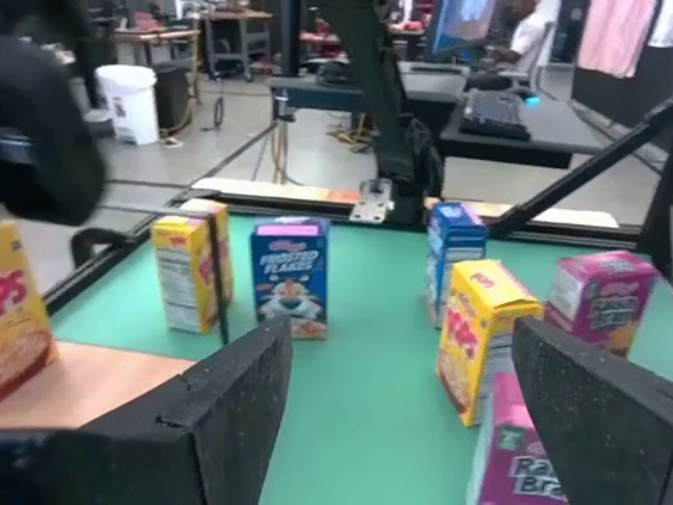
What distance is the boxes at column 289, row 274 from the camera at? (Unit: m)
Roughly 0.437 m from the viewpoint.
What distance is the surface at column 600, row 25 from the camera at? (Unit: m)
Roughly 4.998 m from the viewpoint.
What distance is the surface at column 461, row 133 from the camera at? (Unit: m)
Roughly 1.021 m from the viewpoint.
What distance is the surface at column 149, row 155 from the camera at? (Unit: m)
Roughly 3.800 m from the viewpoint.
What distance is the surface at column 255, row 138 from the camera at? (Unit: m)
Roughly 3.863 m from the viewpoint.
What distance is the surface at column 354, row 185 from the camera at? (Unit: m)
Roughly 3.248 m from the viewpoint.
